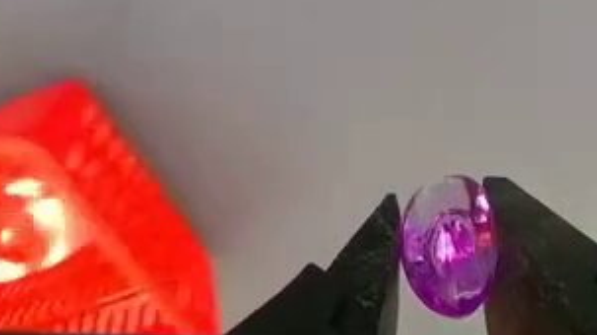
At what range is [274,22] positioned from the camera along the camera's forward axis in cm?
19.3

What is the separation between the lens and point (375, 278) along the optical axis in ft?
0.233

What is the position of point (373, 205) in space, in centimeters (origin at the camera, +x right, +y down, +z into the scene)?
(2.8, 1.4, 23.6)

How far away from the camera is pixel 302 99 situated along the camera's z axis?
0.690ft

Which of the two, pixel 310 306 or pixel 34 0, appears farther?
pixel 34 0

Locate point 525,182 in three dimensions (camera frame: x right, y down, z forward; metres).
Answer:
(0.083, 0.005, 0.230)

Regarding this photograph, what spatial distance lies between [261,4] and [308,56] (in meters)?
0.022

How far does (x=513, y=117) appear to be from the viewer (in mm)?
213

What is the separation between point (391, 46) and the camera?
0.648 feet

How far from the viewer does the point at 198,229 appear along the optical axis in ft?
0.805

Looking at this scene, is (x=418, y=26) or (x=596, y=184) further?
(x=596, y=184)

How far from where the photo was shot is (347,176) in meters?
0.229

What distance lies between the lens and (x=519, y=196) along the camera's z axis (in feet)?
0.306

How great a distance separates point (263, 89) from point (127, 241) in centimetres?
6.3

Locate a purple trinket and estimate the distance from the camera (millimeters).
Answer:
(448, 249), 93 millimeters

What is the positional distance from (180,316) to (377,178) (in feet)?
0.269

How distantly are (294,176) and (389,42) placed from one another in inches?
2.40

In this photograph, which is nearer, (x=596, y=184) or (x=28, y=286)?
(x=596, y=184)
